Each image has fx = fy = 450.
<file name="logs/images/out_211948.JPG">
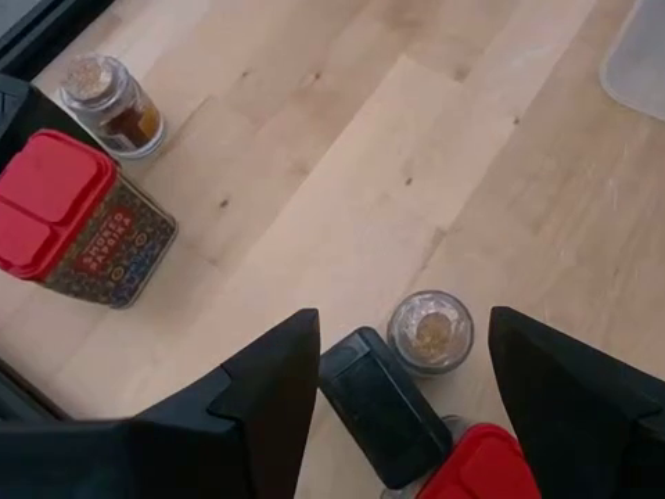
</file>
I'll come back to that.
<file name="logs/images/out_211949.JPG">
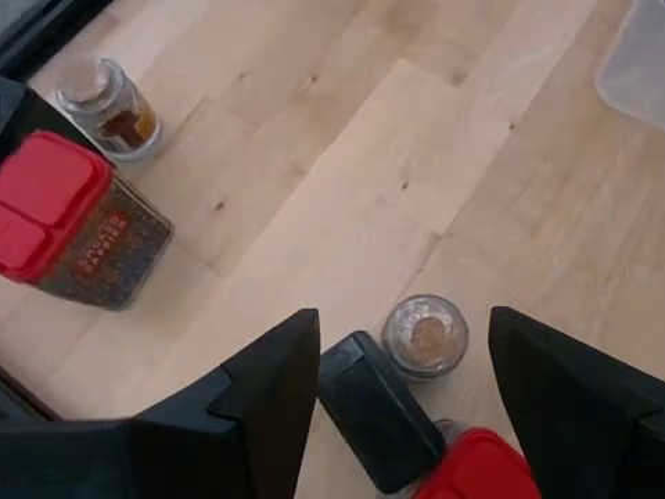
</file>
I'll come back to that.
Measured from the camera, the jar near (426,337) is 0.201 m away.
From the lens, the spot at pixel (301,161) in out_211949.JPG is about 0.292 m away.
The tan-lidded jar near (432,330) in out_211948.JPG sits 0.200 m from the camera.
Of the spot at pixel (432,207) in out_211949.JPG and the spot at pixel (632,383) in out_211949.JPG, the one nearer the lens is the spot at pixel (632,383) in out_211949.JPG.
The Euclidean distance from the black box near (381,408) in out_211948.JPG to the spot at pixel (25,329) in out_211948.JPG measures 0.222 m.
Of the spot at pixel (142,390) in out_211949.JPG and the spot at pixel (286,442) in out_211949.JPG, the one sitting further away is the spot at pixel (142,390) in out_211949.JPG.
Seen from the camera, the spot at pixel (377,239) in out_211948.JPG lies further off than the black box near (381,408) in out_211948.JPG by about 0.105 m.
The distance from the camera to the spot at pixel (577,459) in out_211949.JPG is 0.068 m.
